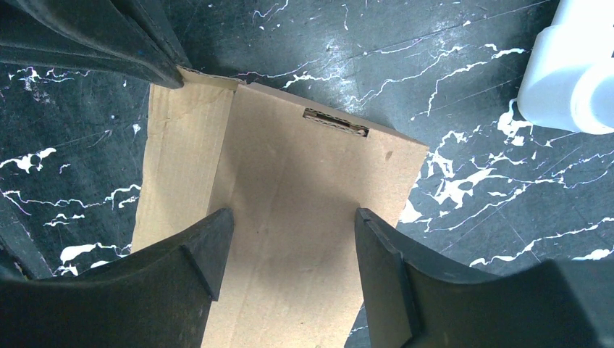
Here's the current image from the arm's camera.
Operator: whether point x=97, y=260 is farther from the viewer than point x=247, y=88
Robot: yep
Operator: Point x=174, y=60 closer than point x=26, y=134?
Robot: yep
Operator: Please tell me the depth of point x=177, y=183 as seen from the camera. [centimeters] A rough figure will do. Digits only.
Robot: 19
Operator: What's the camera depth reading for point x=293, y=304 (centimeters)? A rough figure will do. Digits only.
Robot: 16
